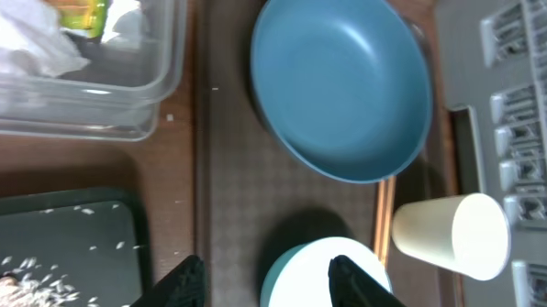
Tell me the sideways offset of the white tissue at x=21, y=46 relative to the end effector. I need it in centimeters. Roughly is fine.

left 15

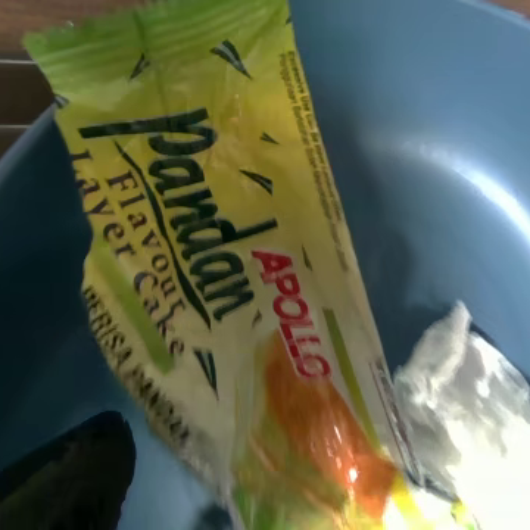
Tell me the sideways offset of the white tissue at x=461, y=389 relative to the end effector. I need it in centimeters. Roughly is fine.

right 4

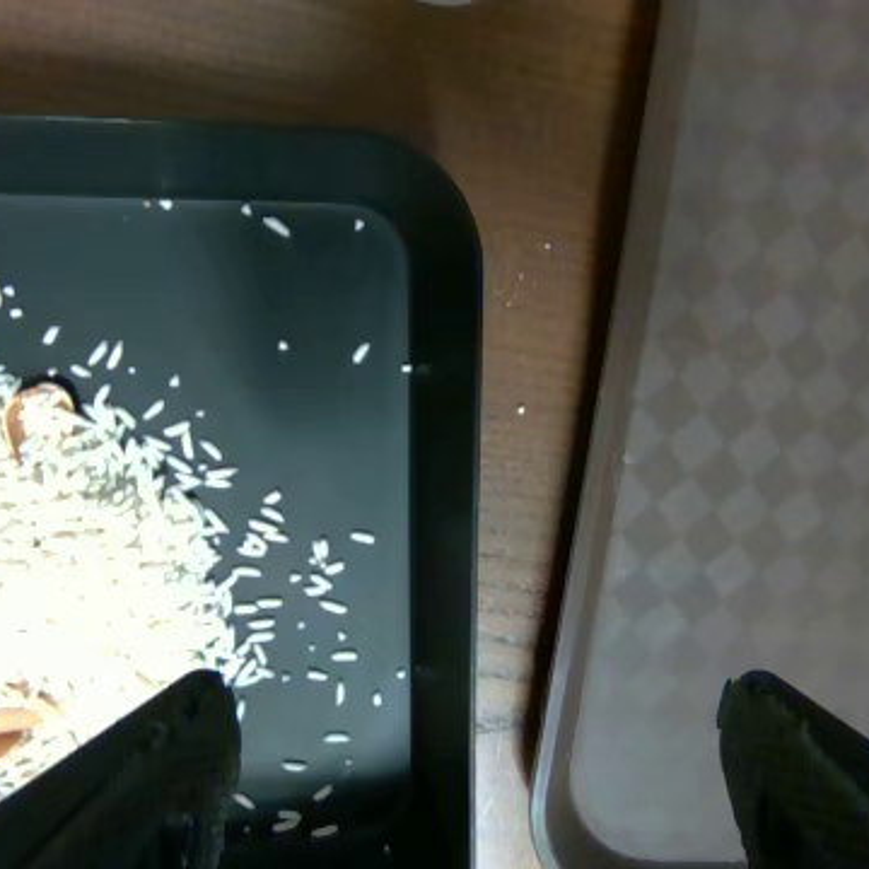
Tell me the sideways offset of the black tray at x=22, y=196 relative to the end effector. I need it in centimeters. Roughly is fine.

left 10

